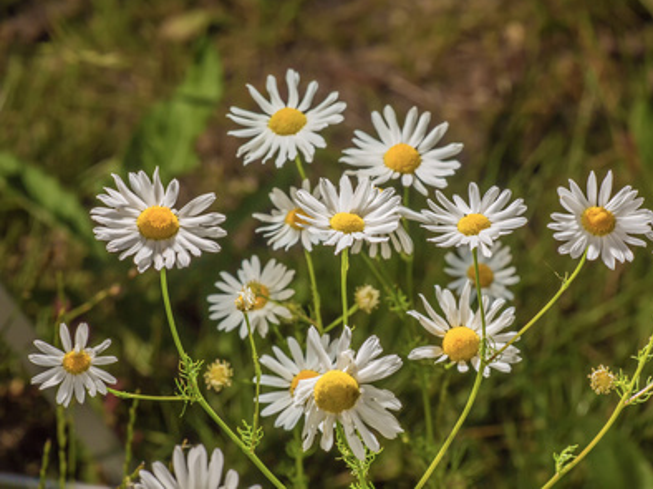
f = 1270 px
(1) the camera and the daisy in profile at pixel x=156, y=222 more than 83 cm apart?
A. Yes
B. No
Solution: B.
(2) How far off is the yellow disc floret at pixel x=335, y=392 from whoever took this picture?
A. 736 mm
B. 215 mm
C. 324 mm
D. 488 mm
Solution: C.
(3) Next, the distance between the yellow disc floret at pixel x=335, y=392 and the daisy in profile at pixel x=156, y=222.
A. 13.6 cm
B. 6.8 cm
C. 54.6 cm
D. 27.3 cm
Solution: B.
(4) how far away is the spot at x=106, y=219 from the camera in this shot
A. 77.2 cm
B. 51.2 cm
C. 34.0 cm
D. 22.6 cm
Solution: C.
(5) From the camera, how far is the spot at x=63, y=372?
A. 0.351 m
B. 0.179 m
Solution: A.
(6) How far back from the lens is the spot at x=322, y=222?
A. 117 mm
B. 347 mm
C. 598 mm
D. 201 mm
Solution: B.
